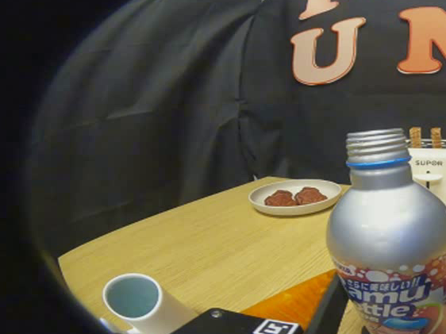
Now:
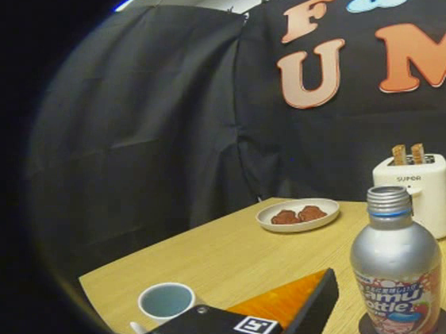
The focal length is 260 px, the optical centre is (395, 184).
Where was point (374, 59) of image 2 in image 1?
[396, 39]
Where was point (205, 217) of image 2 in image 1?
[197, 194]
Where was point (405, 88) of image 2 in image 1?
[425, 70]
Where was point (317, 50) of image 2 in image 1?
[335, 27]
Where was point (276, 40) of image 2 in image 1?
[293, 17]
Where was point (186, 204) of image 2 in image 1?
[178, 179]
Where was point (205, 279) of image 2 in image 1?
[183, 266]
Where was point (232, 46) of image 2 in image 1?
[247, 21]
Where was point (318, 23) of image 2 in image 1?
[339, 2]
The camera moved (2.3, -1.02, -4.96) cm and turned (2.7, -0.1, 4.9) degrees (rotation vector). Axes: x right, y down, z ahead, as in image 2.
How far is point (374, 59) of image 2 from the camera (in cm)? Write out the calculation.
Match in image 1: (396, 39)
Lens distortion: too large to triangulate
Depth ≈ 71.7 cm
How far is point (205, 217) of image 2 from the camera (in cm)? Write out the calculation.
Match in image 1: (197, 194)
Lens distortion: too large to triangulate
Depth ≈ 77.6 cm
